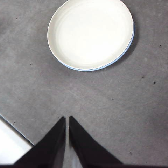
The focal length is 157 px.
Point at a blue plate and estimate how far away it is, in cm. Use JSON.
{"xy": [128, 45], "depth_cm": 33.9}
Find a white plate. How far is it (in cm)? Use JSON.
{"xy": [90, 33], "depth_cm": 40.1}
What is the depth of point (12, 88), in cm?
42.0
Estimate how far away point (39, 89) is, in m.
0.397
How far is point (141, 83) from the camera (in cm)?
33.2
